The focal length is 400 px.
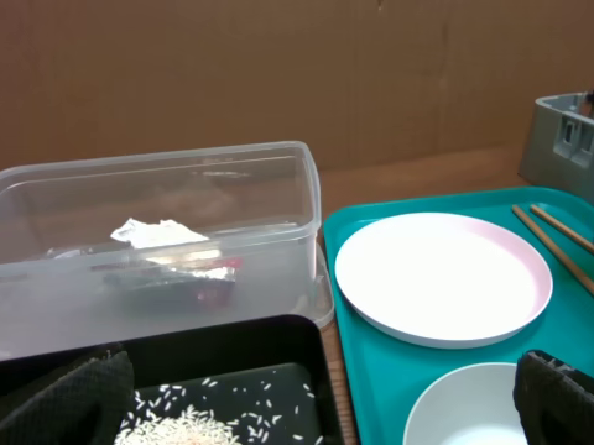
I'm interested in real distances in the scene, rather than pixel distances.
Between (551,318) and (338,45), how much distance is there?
1.389 feet

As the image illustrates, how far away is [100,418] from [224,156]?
1.193 feet

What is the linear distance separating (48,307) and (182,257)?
0.11 metres

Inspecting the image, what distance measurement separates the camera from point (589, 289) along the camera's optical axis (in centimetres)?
32.9

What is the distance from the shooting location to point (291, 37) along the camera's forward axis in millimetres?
532

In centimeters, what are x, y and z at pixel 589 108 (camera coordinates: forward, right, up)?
(52.5, 40.6, 15.9)

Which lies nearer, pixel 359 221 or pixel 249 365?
pixel 249 365

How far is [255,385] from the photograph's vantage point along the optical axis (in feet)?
0.96

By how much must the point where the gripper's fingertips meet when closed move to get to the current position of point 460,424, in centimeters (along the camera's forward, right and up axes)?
(13.5, 9.1, -8.6)

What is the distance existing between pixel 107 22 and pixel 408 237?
0.44 m

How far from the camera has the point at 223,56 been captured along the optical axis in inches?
21.02

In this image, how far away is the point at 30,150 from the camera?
1.856 ft

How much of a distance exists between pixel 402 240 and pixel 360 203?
4.88 inches

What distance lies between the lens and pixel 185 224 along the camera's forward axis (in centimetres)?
47.0

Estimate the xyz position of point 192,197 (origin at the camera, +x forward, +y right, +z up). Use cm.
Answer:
(45.5, -11.5, 2.8)

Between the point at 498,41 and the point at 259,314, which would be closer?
the point at 259,314

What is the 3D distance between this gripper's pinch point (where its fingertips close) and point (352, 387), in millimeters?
189

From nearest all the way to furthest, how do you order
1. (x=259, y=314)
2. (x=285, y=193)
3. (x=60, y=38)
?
1. (x=259, y=314)
2. (x=285, y=193)
3. (x=60, y=38)

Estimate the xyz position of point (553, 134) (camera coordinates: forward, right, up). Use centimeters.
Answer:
(47.8, 32.1, 11.1)

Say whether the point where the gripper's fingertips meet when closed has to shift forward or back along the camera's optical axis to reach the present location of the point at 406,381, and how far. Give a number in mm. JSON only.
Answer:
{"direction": "forward", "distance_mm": 184}

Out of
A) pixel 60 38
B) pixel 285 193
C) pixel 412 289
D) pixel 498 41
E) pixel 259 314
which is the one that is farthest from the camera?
pixel 498 41

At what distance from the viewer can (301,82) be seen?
0.56 metres

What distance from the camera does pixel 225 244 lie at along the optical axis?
0.28 metres

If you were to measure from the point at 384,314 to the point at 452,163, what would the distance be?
1.205 feet

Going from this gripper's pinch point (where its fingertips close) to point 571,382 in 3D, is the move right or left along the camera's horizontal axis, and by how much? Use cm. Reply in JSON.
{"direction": "right", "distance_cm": 4.6}

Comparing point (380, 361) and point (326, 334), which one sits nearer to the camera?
point (380, 361)

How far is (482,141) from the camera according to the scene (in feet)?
2.12
